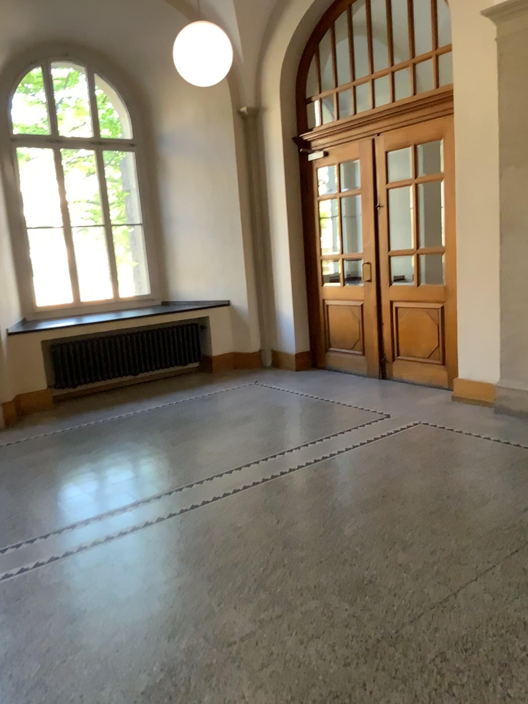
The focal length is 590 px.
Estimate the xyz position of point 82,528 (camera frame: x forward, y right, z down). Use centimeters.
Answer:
(347, -107, 109)

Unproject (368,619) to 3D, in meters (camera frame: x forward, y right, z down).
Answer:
(2.45, 0.44, 1.15)

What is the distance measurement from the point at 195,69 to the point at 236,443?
3.07 meters

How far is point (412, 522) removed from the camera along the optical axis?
325 centimetres

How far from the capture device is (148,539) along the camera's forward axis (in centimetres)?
329

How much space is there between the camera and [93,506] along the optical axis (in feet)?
12.4

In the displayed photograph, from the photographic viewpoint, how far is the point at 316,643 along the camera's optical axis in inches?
91.7

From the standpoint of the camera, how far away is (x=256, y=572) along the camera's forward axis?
2.88m

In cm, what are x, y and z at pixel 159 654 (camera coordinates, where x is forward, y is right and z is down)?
(234, -41, 124)

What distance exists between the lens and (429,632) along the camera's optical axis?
7.69ft

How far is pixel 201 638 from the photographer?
242 centimetres

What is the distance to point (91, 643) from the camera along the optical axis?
2428 mm

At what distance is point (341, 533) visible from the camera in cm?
319

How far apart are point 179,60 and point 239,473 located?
10.9 feet

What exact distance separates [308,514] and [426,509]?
687 millimetres

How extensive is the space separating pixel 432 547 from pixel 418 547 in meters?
0.07
